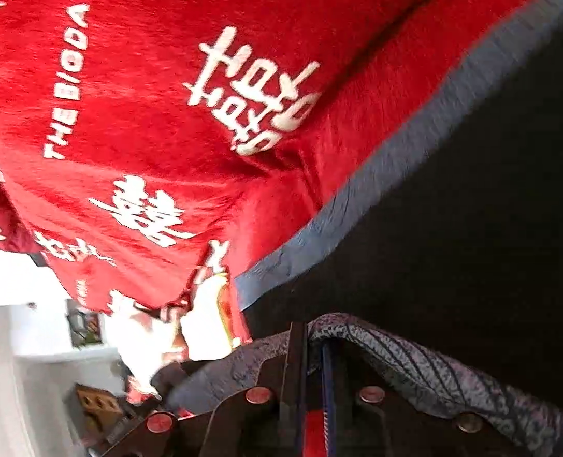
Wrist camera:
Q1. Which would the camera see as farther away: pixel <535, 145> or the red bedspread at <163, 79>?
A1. The red bedspread at <163, 79>.

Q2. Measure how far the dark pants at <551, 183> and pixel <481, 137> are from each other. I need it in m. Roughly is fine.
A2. 0.05 m.

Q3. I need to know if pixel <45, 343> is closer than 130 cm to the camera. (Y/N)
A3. N.

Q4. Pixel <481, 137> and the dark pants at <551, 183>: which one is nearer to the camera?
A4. The dark pants at <551, 183>.

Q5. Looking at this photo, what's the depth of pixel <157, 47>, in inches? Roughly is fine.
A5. 11 in.

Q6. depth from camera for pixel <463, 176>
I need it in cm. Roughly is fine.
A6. 17 cm.

